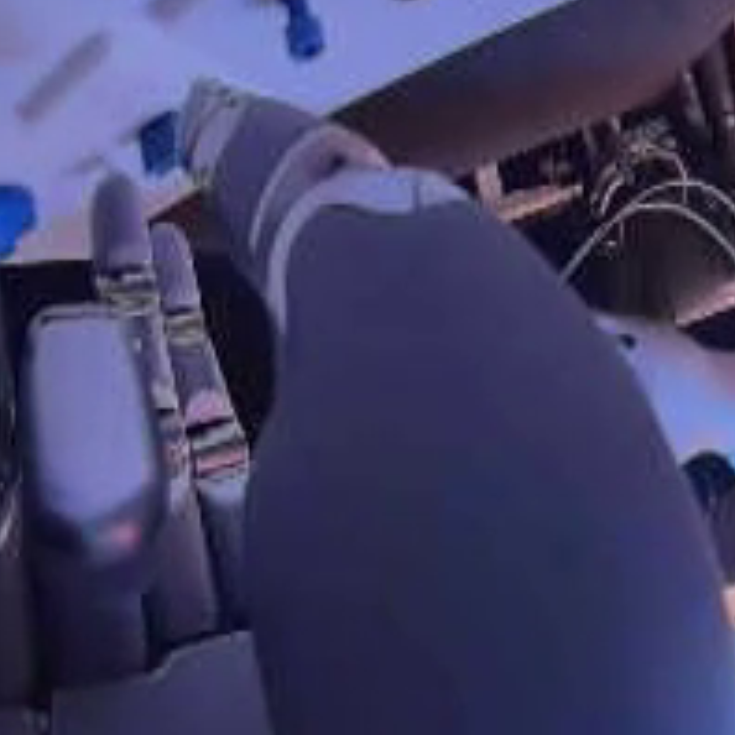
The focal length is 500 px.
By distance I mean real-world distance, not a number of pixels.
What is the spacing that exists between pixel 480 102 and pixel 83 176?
299mm

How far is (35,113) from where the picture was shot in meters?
0.15

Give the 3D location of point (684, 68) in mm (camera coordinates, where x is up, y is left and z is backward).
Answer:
(261, -367, -470)

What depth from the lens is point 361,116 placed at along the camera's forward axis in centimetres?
31.2

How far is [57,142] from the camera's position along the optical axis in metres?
0.18

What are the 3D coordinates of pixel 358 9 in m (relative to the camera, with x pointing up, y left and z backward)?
(0.113, 0.001, -0.179)

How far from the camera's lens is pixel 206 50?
0.16 m

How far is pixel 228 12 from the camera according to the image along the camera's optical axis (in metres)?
0.15

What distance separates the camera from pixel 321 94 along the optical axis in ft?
0.82

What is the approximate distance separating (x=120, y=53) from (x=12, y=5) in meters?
0.05

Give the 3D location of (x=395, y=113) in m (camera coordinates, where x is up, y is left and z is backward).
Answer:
(0.141, -0.021, -0.331)

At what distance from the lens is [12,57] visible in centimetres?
12.0

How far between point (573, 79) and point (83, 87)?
0.40 meters

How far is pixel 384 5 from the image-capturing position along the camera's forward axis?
0.18 m

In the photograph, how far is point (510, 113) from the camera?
17.41 inches

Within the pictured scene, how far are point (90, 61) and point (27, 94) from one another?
2.7 centimetres
